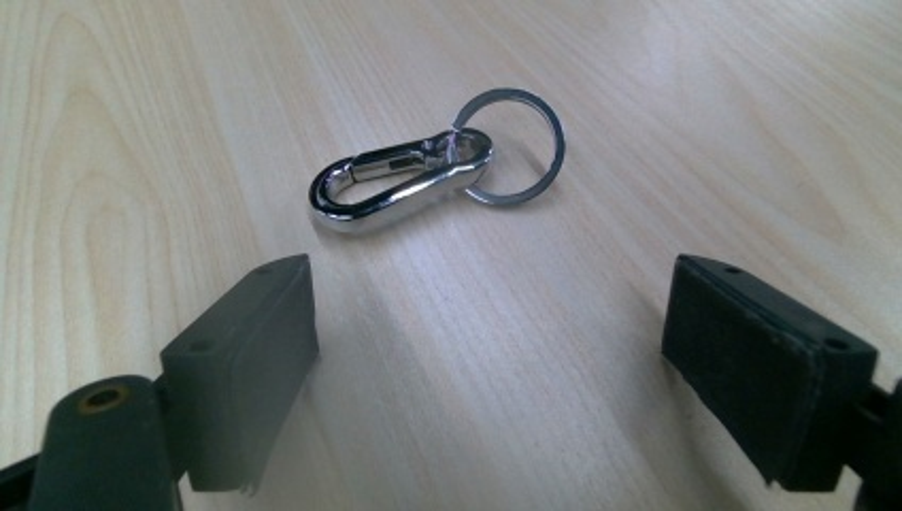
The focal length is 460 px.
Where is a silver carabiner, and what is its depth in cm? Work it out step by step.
Pixel: (449, 156)
Edges: (314, 206), (490, 156)
Apparent size = sqrt((490 - 314)**2 + (206 - 156)**2) = 183 px
Actual size ~ 4.6 cm
Distance from the camera = focal length * actual size / apparent size = 460 * 4.6 / 183 = 11.6 cm
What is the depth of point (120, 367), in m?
0.101
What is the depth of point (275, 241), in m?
0.117
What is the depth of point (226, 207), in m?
0.122
